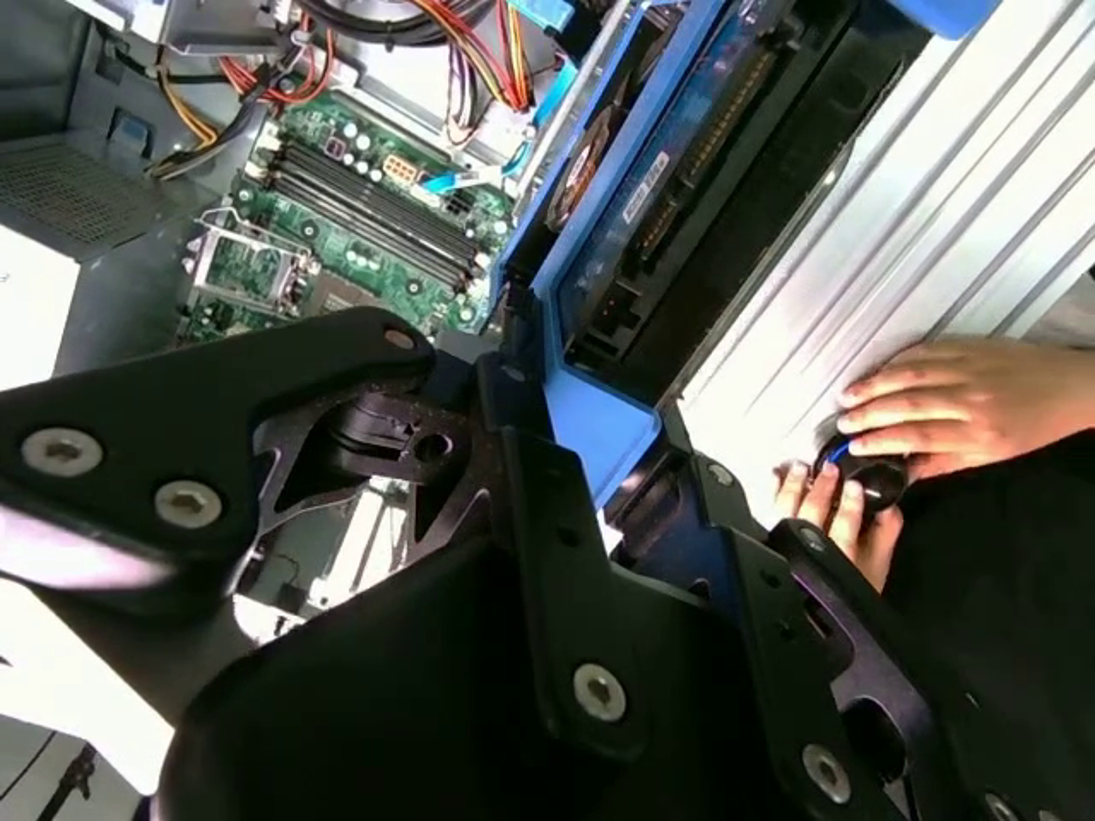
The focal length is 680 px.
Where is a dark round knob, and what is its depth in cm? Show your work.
Pixel: (883, 474)
Edge pixels: (830, 441), (899, 497)
Span in the image = sqrt((899 - 830)**2 + (497 - 441)**2) = 89 px
Actual span ~ 6.1 cm
Depth = focal length * actual span / span in the image = 680 * 6.1 / 89 = 46.6 cm
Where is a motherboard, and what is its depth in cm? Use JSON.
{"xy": [329, 223], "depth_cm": 43.6}
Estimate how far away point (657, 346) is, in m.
0.134
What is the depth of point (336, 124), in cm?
40.9
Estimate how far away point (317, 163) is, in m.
0.414
